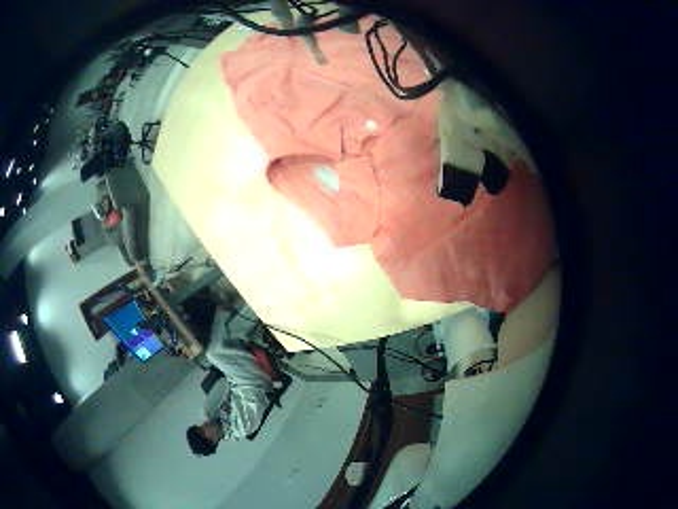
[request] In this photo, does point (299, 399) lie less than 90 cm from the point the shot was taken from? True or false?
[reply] False
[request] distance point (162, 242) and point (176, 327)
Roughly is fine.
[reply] 220 cm
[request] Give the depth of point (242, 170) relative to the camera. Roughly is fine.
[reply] 24 cm
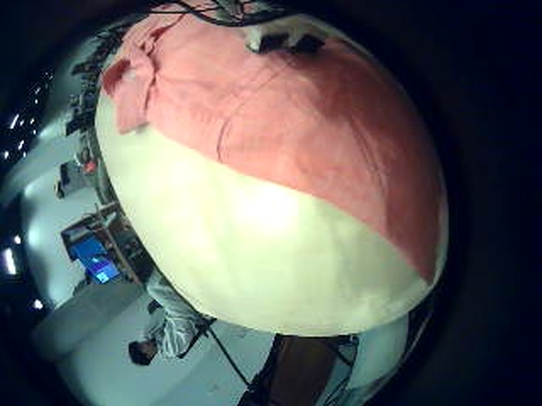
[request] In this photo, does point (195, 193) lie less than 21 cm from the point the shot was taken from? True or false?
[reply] True
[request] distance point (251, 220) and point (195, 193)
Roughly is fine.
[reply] 5 cm
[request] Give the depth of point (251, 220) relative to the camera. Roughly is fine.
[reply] 9 cm
